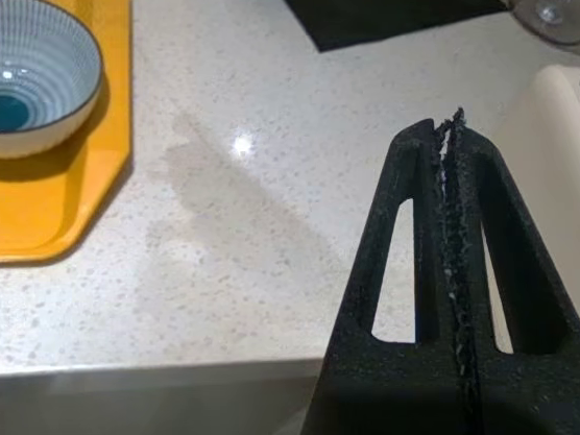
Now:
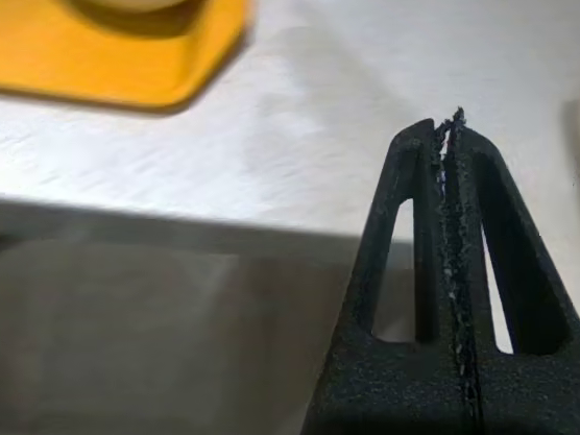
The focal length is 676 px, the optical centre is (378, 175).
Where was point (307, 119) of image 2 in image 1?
[196, 244]
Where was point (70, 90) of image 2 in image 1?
out of view
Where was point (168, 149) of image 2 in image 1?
[56, 300]
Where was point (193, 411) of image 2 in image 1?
out of view
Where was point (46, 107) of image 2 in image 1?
out of view
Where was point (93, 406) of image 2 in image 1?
out of view
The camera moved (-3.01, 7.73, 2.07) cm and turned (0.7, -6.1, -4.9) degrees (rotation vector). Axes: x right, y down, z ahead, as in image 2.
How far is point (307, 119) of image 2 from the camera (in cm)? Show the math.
Same point in image 1: (196, 244)
Lens distortion: small
With the camera's turn undone = (196, 244) rotated by (-0.7, 6.1, 4.9) degrees = (266, 238)
Shift in y = 238 - 119 = 119 px
Pixels from centre = 238 - 175 = 63 px
Depth = (focal length · move down - pixels from centre · move ahead) / shift = (676 · 7.73 - 63 · 2.07) / 119 = (5225.48 - 130.41) / 119 = 5095.07 / 119 = 42.8 cm
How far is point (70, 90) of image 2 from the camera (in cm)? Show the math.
Same point in image 1: out of view, so can't triangulate
Estimated depth ≈ 37.2 cm
